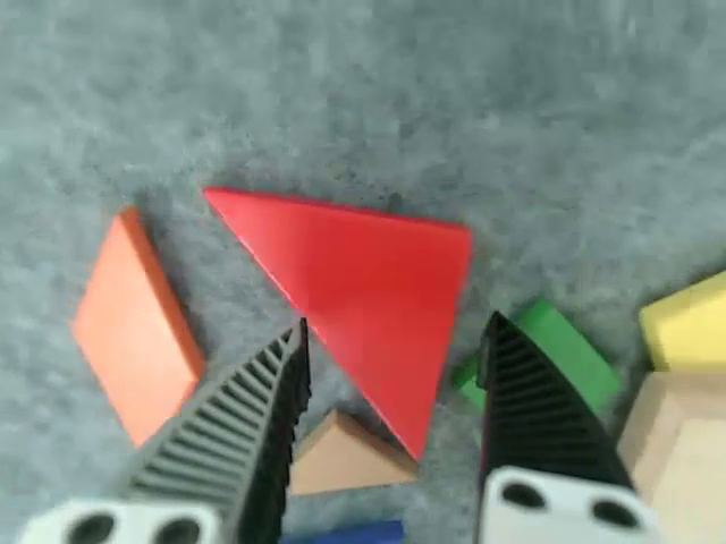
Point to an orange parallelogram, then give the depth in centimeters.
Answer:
(134, 324), 12.7 centimeters

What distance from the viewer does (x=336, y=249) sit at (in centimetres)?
12.8

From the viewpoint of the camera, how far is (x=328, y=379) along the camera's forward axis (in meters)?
0.15

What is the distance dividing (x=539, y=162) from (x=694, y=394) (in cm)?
7.7

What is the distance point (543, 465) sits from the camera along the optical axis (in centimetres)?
8.2

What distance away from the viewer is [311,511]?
0.531ft

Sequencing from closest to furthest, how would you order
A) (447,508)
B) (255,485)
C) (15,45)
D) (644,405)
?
1. (255,485)
2. (15,45)
3. (644,405)
4. (447,508)

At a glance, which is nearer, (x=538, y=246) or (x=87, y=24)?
(x=87, y=24)

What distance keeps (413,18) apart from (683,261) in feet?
0.33

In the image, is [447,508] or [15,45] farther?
[447,508]

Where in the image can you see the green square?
(556, 355)

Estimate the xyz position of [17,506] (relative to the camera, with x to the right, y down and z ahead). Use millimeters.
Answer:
(-104, 70, 154)

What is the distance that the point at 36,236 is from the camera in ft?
0.43

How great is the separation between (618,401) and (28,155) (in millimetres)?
177

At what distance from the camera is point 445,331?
13.8cm

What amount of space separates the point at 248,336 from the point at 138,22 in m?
0.08

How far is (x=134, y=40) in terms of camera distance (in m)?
0.12

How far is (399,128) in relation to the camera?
0.13 meters

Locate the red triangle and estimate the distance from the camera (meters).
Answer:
(363, 285), 0.132 meters

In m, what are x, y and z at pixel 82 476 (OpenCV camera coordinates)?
(-0.082, 0.060, 0.152)
